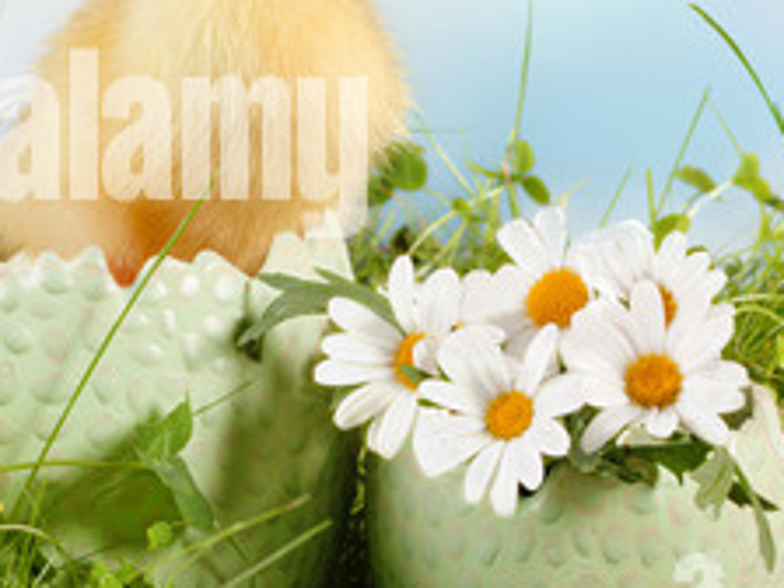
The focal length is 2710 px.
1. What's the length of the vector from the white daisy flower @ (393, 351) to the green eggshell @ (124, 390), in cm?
Straight line: 4.9 centimeters.
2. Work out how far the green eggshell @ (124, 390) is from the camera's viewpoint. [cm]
I'd estimate 49.3 centimeters.
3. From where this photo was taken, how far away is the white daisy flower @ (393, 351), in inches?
19.3 inches or so.
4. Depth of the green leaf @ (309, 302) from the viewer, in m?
The depth is 0.493 meters.
